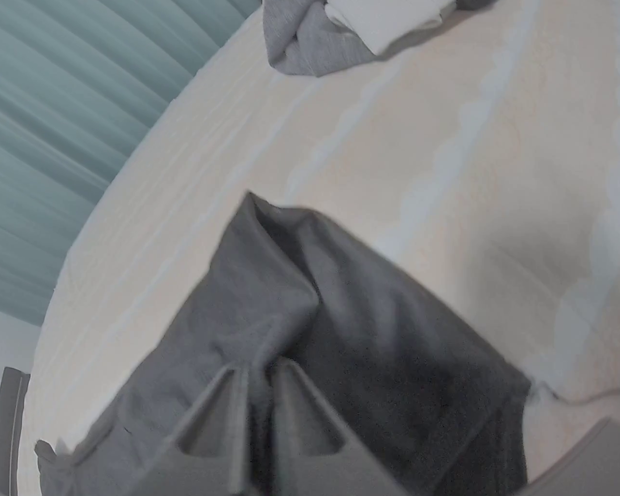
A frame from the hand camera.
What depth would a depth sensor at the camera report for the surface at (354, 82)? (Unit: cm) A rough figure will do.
17
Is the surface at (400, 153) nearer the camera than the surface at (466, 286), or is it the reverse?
surface at (466, 286)
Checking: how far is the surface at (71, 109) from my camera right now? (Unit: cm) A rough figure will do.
77
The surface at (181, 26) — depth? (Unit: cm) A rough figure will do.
83
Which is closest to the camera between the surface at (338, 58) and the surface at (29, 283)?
surface at (338, 58)
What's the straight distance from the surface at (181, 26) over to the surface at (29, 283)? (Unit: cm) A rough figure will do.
205
